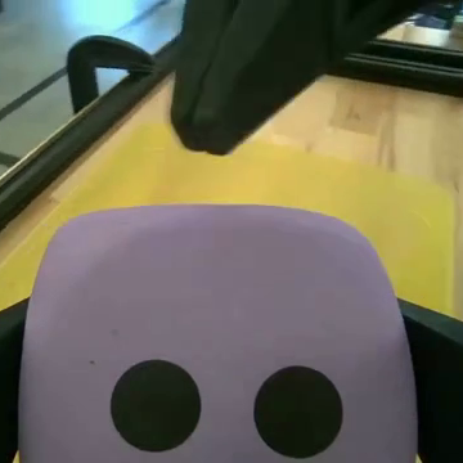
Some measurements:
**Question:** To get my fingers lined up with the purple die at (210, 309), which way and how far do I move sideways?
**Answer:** 0.3 cm left.

